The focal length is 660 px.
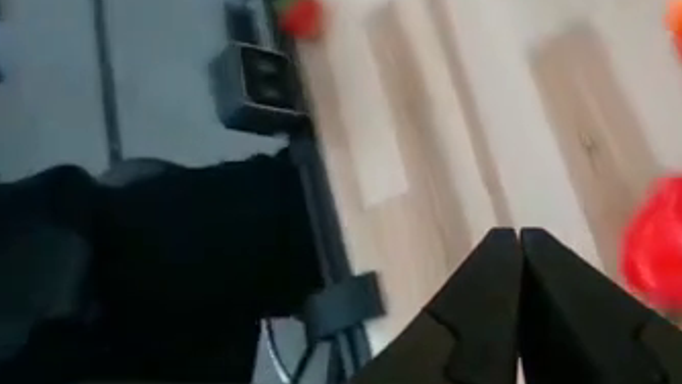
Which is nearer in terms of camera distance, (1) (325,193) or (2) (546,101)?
(2) (546,101)

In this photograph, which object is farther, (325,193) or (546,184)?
(325,193)

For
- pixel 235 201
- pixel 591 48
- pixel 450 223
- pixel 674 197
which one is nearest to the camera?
pixel 674 197

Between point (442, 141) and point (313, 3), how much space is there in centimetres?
13.1

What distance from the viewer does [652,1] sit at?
276 millimetres

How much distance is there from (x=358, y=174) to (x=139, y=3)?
81.75 inches

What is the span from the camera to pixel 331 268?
39.4cm

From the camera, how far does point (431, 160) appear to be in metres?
0.353

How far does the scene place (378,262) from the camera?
0.371m

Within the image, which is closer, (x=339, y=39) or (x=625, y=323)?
(x=625, y=323)

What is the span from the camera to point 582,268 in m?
0.085

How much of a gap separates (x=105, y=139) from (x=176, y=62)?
1.315ft

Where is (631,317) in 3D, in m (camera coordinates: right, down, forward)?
(0.032, 0.014, 0.069)

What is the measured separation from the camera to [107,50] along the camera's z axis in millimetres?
2364

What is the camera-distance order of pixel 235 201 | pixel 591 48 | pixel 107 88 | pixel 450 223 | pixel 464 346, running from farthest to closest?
pixel 107 88 > pixel 235 201 > pixel 450 223 > pixel 591 48 > pixel 464 346

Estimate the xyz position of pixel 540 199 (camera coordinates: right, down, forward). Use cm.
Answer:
(9.5, 0.4, 30.8)

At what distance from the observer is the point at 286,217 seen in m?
0.422

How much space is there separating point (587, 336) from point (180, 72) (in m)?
2.106

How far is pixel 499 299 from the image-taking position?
77 millimetres

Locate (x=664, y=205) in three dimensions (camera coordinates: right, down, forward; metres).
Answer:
(0.129, 0.006, 0.250)

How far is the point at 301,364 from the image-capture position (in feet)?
1.315

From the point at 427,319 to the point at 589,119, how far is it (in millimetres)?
249

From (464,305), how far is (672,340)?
0.89 inches
